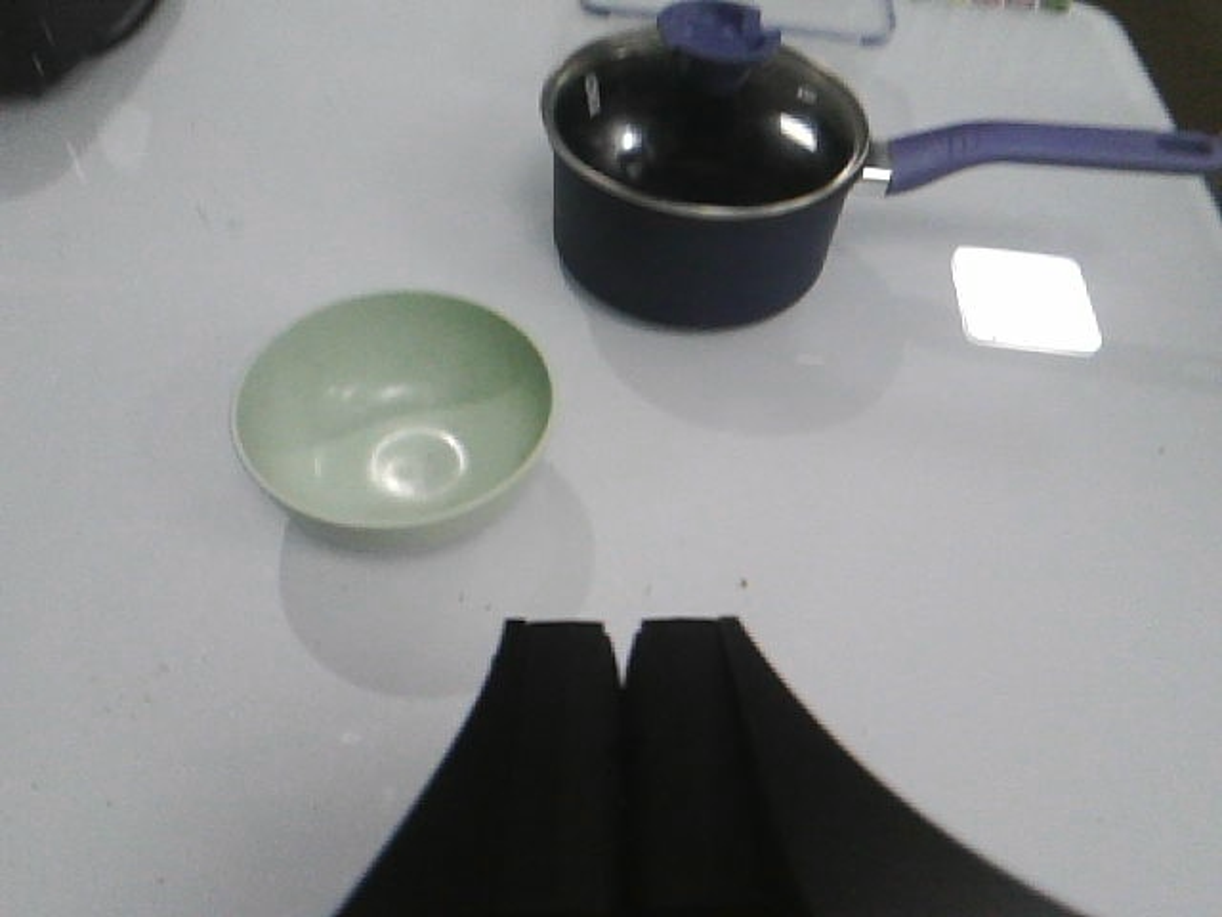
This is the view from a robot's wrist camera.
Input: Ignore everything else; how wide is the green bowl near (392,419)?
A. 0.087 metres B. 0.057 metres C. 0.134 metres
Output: C
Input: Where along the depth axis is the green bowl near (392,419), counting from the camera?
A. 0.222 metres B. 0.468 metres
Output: B
